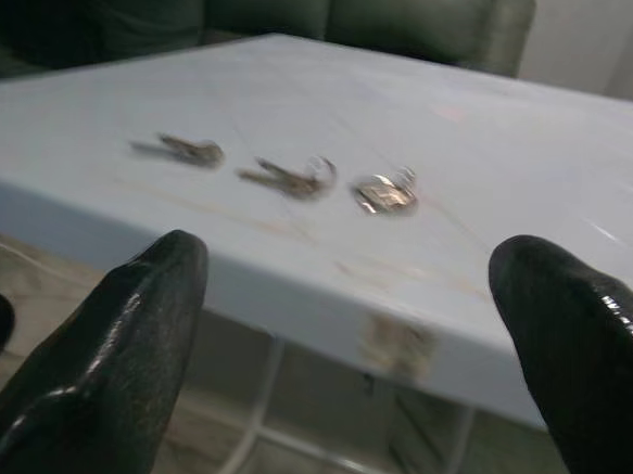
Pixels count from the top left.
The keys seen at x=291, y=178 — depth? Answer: 29 centimeters
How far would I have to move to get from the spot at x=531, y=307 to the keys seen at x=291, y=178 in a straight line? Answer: 22 centimeters
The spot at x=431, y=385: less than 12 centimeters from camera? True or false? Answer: False
